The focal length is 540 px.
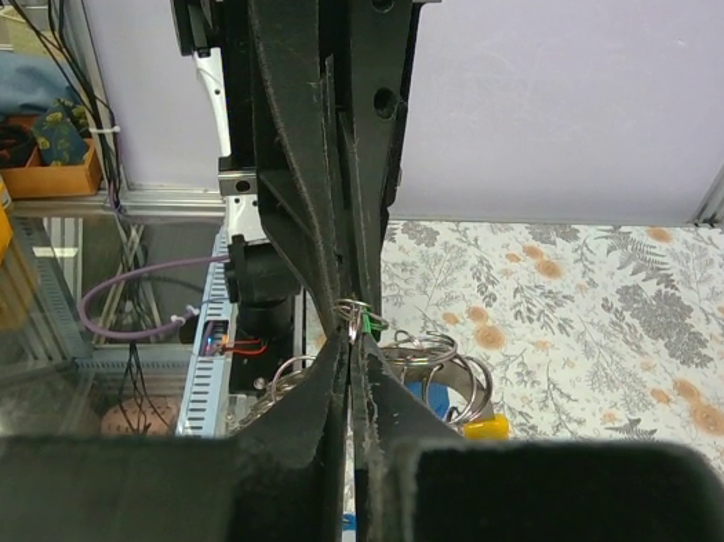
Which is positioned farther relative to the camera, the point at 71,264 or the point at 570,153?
the point at 570,153

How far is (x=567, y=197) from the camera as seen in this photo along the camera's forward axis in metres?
0.936

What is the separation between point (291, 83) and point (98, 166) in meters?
0.772

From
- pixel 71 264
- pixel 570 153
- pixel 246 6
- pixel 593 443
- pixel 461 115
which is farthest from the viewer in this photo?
pixel 570 153

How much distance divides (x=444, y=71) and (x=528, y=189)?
266mm

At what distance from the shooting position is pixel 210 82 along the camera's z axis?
526 millimetres

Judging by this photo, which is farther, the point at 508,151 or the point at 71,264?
the point at 508,151

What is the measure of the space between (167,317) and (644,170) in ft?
2.598

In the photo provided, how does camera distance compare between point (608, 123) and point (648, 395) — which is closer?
point (648, 395)

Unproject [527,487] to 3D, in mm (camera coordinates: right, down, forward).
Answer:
(10, 13, 32)

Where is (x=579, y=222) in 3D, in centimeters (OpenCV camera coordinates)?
(36.3, -8.1, 90.3)

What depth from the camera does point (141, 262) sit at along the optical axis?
747mm

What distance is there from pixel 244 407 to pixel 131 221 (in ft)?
1.279

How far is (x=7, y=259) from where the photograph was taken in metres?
0.720

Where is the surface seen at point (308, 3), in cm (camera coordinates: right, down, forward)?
(-1.6, -8.2, 16.5)

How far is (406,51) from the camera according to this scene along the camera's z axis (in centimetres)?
17.9

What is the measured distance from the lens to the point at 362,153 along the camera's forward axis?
0.178 meters

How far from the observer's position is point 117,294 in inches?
27.46

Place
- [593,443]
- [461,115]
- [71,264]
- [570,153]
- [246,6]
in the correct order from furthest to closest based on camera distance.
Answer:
[570,153]
[461,115]
[71,264]
[246,6]
[593,443]

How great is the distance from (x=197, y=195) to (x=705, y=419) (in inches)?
30.10

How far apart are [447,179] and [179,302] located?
467 mm

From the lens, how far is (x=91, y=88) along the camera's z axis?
0.733 metres

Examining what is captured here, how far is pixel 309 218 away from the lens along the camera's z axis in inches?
7.00
